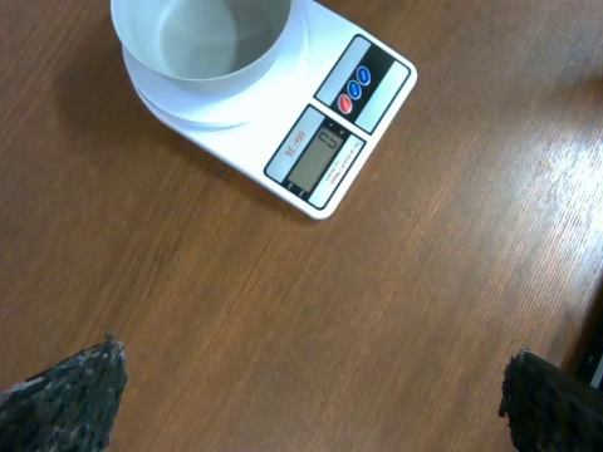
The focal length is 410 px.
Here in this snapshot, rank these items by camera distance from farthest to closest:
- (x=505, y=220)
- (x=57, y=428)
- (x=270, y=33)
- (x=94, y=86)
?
(x=94, y=86) > (x=505, y=220) > (x=270, y=33) > (x=57, y=428)

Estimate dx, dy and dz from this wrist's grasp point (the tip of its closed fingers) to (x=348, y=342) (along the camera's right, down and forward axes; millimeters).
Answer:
(33, 56, 220)

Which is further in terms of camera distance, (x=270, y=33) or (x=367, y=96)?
(x=367, y=96)

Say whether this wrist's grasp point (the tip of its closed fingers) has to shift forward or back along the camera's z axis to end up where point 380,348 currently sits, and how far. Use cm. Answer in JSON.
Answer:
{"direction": "forward", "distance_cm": 21.9}

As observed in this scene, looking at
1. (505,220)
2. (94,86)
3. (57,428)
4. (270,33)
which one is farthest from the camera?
(94,86)

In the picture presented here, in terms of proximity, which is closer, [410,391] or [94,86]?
[410,391]

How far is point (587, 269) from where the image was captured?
1.045ft

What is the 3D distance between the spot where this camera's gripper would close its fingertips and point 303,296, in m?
0.23

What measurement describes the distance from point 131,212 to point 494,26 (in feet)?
1.16

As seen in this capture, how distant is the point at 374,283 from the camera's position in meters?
0.32

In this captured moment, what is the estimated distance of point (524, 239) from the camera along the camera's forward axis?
1.063ft

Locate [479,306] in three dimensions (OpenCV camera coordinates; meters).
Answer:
(0.141, 0.064, 0.316)

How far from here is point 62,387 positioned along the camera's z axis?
75mm

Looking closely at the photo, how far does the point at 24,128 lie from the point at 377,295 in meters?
0.33

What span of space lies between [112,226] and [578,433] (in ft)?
1.10

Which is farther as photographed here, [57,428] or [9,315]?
[9,315]

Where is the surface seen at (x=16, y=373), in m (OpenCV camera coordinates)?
(-0.218, 0.113, 0.321)

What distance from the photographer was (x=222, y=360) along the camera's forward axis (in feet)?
1.04

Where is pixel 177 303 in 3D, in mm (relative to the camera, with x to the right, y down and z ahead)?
(-97, 61, 325)

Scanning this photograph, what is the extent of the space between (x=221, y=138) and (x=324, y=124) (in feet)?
0.27

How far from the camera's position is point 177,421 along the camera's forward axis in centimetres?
31.1

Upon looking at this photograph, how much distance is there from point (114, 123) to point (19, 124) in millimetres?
81

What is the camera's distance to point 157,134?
348 millimetres

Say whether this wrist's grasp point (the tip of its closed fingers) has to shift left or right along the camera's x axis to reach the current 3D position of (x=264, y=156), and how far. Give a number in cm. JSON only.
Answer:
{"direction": "left", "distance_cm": 3.2}

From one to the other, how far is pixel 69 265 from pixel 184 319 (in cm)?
10.3

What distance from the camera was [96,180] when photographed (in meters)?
0.34

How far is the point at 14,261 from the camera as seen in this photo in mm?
335
